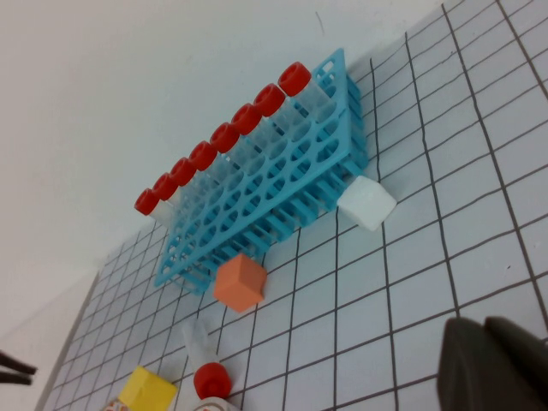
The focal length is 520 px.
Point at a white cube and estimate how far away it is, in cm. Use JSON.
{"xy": [364, 201], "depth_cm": 41.9}
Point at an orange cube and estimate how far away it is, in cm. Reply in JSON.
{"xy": [241, 280], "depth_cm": 47.1}
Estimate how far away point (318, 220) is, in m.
0.495
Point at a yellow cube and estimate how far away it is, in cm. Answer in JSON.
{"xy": [147, 393], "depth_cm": 48.6}
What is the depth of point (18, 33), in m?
0.638
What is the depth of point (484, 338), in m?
0.100
